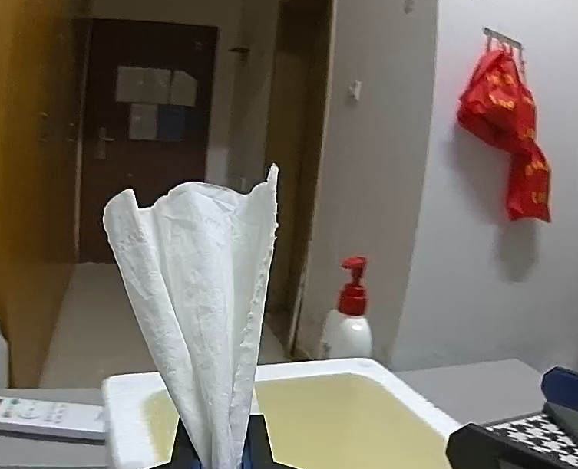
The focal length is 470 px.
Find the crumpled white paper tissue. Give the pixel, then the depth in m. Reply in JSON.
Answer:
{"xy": [209, 326], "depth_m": 0.109}

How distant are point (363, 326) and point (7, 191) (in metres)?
1.22

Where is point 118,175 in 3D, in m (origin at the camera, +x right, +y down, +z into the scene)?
(-1.353, -0.508, 3.629)

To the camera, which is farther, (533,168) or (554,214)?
(554,214)

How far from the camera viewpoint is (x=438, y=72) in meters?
1.43

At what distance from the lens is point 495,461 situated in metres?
0.13

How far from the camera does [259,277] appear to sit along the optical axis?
122mm

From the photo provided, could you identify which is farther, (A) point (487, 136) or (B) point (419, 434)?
(A) point (487, 136)

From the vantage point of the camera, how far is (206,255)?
0.394ft

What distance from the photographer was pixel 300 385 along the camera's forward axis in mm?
266

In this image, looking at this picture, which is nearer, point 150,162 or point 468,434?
point 468,434

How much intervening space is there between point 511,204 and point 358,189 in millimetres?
616

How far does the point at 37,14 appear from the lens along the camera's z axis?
4.389 ft

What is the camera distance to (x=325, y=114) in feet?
7.24

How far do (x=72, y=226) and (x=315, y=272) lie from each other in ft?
6.39

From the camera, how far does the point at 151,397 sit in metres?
0.22

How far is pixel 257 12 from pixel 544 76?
225.7 cm

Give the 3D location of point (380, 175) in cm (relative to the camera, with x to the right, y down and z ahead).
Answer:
(34.3, -22.6, 174.4)
